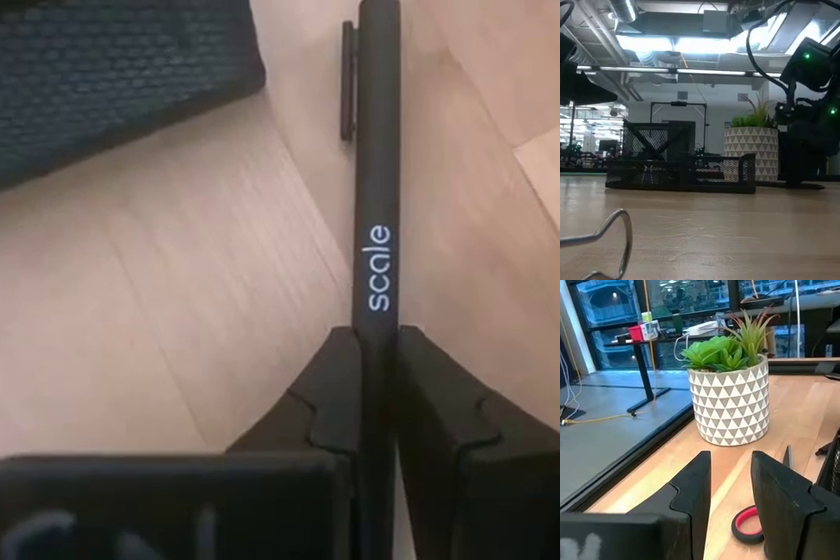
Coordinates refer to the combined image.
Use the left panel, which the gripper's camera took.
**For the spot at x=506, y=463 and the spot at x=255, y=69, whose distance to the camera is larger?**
the spot at x=255, y=69

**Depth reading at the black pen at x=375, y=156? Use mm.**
106 millimetres

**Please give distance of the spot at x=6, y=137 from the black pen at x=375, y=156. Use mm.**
76 millimetres

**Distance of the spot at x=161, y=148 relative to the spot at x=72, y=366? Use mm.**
54 millimetres

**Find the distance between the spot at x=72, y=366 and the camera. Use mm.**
116 millimetres

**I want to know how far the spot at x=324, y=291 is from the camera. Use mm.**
113 millimetres

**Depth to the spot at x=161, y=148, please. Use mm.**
123 millimetres

